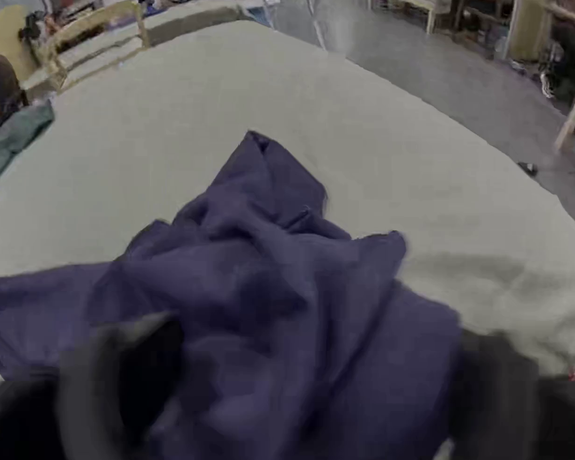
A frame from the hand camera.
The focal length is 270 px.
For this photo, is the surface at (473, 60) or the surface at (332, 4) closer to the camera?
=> The surface at (473, 60)
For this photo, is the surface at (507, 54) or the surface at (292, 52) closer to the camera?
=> The surface at (292, 52)
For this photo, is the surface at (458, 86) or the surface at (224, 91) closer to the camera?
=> The surface at (224, 91)
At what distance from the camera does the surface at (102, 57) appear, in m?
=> 0.99 meters
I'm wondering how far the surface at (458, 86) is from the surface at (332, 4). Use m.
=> 3.12 meters
